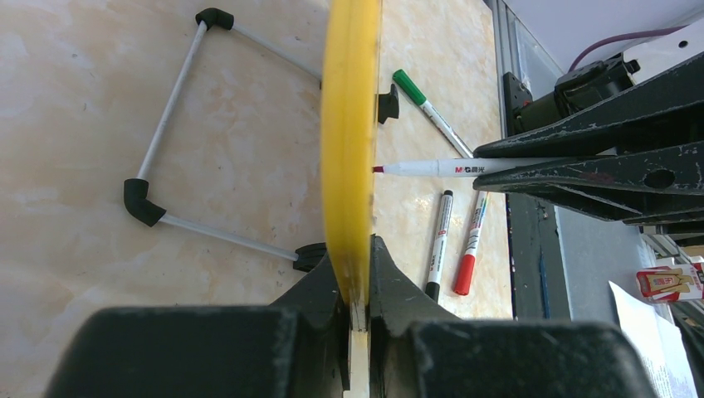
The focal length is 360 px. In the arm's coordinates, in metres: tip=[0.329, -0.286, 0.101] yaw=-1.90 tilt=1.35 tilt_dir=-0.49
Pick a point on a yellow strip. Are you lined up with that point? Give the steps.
Yellow strip: at (350, 65)
Going straight down, the gripper lands at: (270, 281)
Error right in the picture ≈ -0.056 m (as if seen from straight overhead; perspective puts the point's pixel right of the landing spot)
Error up in the picture ≈ 0.004 m
Picture right, in the arm's axes = (cos(yaw), sin(yaw)) = (cos(-1.90), sin(-1.90)) = (-0.323, -0.946)
Picture up, in the arm's axes = (-sin(yaw), cos(yaw)) = (0.946, -0.323)
Move = error right * picture right + error up * picture up = -0.056 * (-0.323, -0.946) + 0.004 * (0.946, -0.323) = (0.022, 0.052) m
Target = tip + move = (0.329, -0.286) + (0.022, 0.052) = (0.351, -0.234) m
Length of the move = sqrt(0.022^2 + 0.052^2) = 0.056 m
Lined up (within 0.02 m)? 0.056 >= 0.02, so no
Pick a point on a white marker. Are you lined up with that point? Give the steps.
White marker: at (453, 167)
Going straight down, the gripper lands at: (270, 281)
Error right in the picture ≈ 0.051 m
Error up in the picture ≈ 0.048 m
Picture right, in the arm's axes = (cos(yaw), sin(yaw)) = (cos(-1.90), sin(-1.90)) = (-0.323, -0.946)
Picture up, in the arm's axes = (-sin(yaw), cos(yaw)) = (0.946, -0.323)
Move = error right * picture right + error up * picture up = 0.051 * (-0.323, -0.946) + 0.048 * (0.946, -0.323) = (0.029, -0.064) m
Target = tip + move = (0.329, -0.286) + (0.029, -0.064) = (0.358, -0.350) m
Length of the move = sqrt(0.029^2 + (-0.064)^2) = 0.070 m
Lined up (within 0.02 m)? 0.070 >= 0.02, so no
